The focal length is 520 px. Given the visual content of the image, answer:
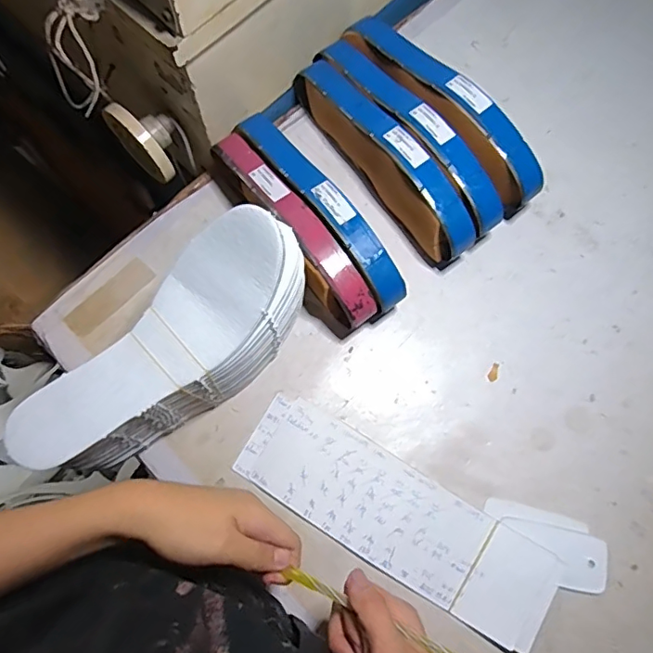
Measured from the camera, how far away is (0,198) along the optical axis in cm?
131.8

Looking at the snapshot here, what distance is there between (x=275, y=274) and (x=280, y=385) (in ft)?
0.555

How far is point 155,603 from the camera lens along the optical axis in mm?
351

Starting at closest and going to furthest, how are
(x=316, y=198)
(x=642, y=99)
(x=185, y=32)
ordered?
(x=185, y=32), (x=316, y=198), (x=642, y=99)

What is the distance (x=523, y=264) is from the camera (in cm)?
59.4

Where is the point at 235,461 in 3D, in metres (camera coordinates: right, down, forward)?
(-0.092, 0.136, 0.523)

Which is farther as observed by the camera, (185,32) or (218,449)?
(218,449)

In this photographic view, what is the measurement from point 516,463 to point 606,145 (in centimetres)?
40.7

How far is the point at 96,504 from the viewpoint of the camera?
0.368m

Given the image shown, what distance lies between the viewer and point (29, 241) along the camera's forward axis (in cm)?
131.7

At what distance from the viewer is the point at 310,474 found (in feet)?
1.703

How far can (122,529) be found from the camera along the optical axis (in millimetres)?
363

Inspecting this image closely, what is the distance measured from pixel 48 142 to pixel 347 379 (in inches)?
43.30

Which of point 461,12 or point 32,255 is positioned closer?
point 461,12

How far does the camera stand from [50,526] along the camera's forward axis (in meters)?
0.348

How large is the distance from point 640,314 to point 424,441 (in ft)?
0.937

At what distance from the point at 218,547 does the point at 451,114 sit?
0.455m

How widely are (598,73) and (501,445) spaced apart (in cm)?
50.7

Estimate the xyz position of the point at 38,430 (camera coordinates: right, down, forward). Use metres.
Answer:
(-0.219, 0.079, 0.396)

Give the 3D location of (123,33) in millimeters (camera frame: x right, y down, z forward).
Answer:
(-206, -298, 529)

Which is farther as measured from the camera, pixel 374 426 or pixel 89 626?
pixel 374 426

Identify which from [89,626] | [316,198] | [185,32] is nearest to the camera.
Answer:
[89,626]

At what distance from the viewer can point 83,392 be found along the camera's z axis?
0.412m
